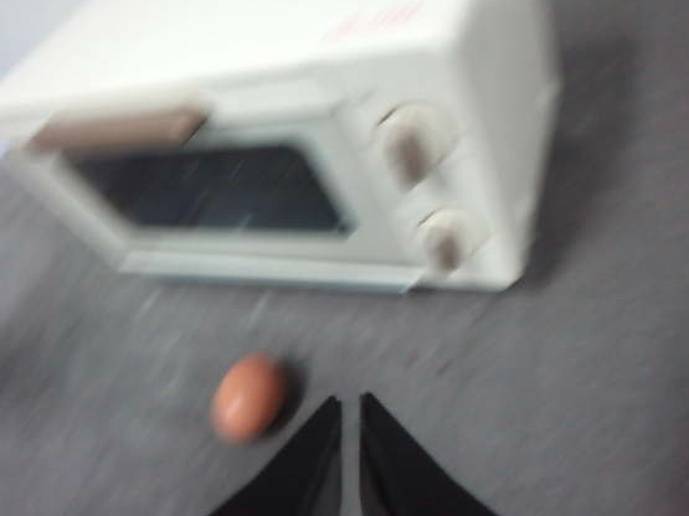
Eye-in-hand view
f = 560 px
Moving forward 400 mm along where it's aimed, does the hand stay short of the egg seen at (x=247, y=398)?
Nope.

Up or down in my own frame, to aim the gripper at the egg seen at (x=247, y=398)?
Down.

